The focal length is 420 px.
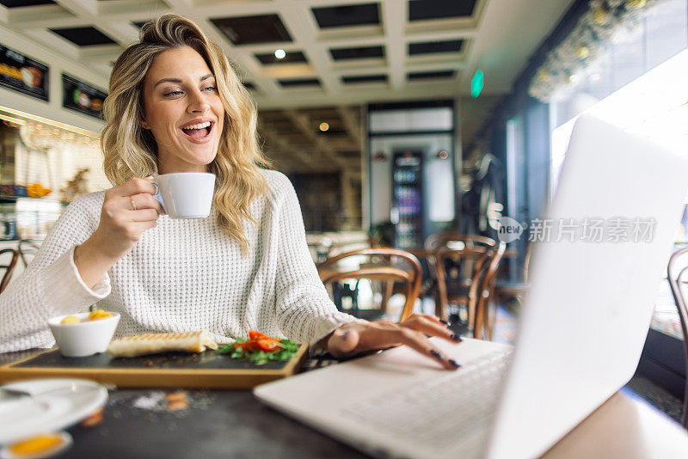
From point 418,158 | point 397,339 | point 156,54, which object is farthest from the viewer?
point 418,158

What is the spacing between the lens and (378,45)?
206 inches

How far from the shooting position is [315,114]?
7.96m

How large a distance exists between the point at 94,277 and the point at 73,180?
4.88m

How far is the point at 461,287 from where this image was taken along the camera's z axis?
3.27 meters

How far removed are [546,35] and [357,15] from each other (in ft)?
7.23

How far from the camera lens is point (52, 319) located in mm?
698

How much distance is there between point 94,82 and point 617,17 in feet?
19.8

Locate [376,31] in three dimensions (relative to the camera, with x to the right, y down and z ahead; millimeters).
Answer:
(377, -2314, 4961)

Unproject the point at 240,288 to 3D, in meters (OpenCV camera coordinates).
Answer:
(-0.27, 0.15, 1.11)

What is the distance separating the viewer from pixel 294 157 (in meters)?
11.9

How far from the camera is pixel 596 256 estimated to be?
1.23 ft

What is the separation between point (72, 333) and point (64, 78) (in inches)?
227

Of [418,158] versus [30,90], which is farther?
[418,158]

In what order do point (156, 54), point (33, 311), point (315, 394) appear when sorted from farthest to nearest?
point (156, 54) → point (33, 311) → point (315, 394)

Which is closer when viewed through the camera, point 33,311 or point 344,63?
point 33,311

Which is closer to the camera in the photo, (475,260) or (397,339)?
(397,339)

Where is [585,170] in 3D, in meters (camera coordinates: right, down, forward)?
(0.19, -0.05, 0.33)

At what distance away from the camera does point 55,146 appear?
4.68 metres

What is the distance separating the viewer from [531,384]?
1.10 feet

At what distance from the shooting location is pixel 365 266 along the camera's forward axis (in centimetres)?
252

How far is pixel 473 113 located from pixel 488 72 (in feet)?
4.81

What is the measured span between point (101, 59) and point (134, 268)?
542 cm
